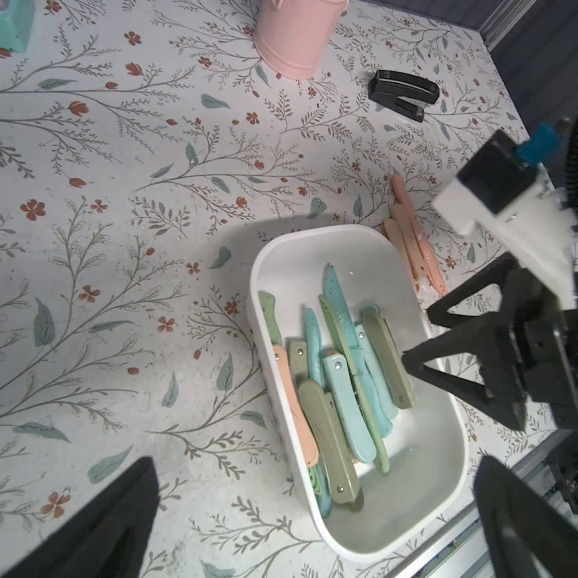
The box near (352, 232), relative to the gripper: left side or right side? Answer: right
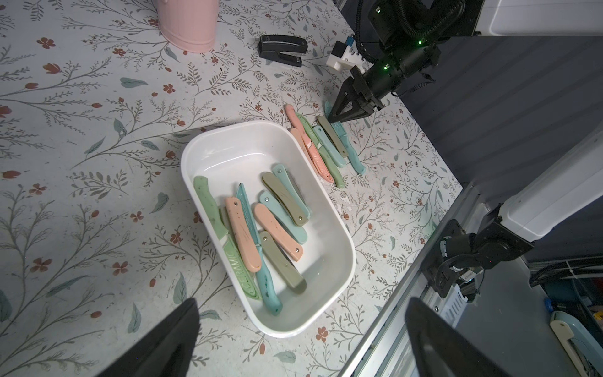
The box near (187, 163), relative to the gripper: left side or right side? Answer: left
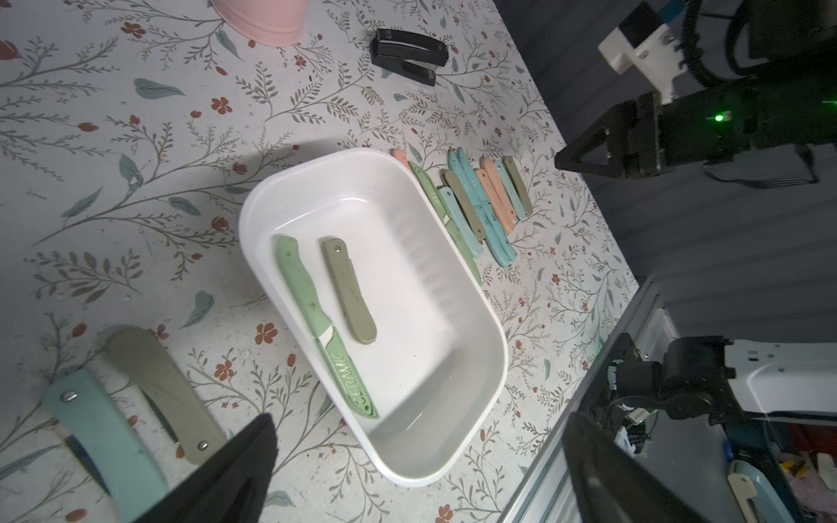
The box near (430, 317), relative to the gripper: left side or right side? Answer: right
